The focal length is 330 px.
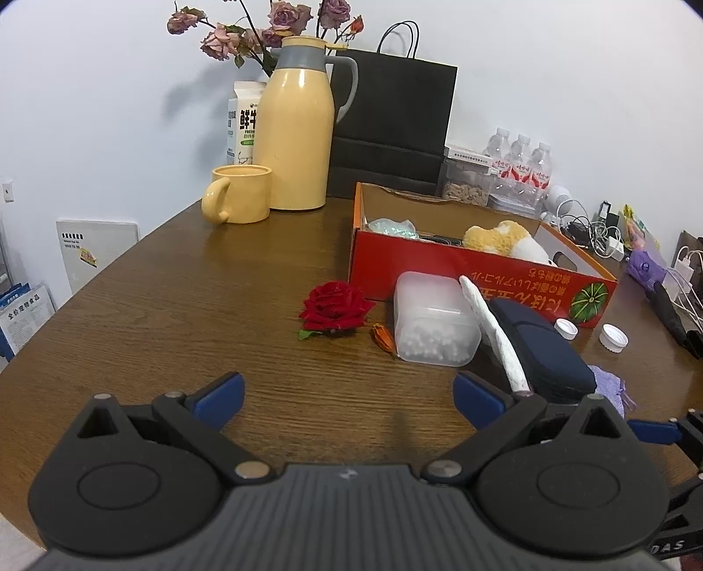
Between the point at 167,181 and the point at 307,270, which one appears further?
the point at 167,181

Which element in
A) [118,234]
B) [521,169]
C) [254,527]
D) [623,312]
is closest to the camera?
[254,527]

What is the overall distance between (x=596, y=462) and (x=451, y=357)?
0.202 metres

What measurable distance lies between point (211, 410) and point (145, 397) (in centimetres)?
12.2

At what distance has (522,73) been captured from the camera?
1.948 feet

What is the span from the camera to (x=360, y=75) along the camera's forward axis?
559 mm

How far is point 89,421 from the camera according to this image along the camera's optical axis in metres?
0.066

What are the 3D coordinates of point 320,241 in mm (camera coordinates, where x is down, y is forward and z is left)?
(-72, 445, 39)

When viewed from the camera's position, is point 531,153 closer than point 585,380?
No

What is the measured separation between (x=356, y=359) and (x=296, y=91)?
436 millimetres

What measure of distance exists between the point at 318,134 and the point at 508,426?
1.744 ft

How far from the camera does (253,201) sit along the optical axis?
18.24 inches

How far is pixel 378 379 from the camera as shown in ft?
0.771

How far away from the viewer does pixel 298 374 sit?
0.229 m

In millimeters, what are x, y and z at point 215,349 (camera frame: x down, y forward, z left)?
(43, 238, 103)

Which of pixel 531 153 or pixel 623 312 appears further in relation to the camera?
pixel 531 153

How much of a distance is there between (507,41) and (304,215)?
0.674 metres

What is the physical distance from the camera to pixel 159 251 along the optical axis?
1.202ft

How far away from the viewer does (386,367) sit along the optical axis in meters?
0.247

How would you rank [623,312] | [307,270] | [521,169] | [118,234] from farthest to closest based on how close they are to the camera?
[118,234]
[521,169]
[623,312]
[307,270]

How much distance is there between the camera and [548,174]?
67.9 centimetres

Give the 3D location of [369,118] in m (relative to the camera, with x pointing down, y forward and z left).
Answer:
(-0.356, 0.600, -0.042)

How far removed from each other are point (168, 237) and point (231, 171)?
0.163m
